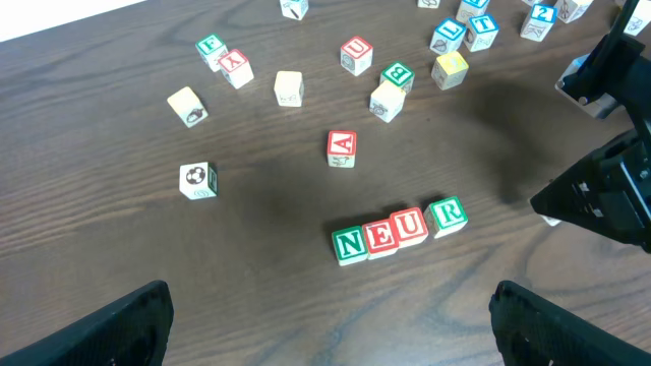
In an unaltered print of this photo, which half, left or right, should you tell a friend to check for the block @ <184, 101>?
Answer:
left
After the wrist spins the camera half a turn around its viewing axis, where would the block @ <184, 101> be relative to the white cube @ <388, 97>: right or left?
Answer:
right
